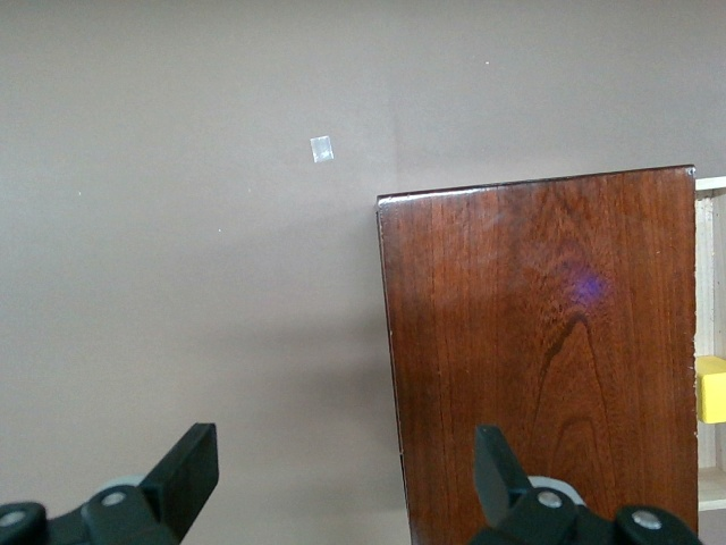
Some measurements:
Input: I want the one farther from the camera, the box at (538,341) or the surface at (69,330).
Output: surface at (69,330)
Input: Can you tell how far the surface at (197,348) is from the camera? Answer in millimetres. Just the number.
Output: 584
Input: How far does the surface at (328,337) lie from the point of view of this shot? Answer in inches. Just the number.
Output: 22.9
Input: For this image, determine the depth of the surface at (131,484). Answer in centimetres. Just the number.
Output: 11.8
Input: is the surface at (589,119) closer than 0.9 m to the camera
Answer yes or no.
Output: Yes.
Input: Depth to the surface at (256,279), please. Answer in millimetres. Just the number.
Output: 573
